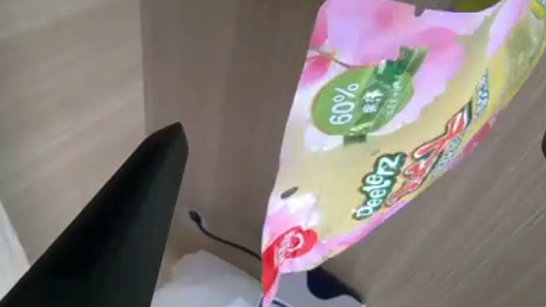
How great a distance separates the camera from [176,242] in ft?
2.426

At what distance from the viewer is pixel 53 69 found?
15.47 inches

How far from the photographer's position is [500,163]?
1.036ft

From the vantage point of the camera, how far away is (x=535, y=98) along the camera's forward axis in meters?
0.278

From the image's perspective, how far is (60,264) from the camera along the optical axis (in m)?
0.085

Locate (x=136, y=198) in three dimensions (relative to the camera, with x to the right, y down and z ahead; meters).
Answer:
(-0.029, 0.010, 0.101)

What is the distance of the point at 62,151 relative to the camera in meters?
0.453

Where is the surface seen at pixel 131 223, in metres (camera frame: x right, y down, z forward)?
(-0.028, 0.014, 0.096)

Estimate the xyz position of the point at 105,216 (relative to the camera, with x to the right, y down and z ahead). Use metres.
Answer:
(-0.033, 0.013, 0.096)

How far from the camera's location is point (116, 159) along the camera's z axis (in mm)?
545

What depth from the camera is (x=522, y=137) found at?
0.296m

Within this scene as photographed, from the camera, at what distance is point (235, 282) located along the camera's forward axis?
65.0cm
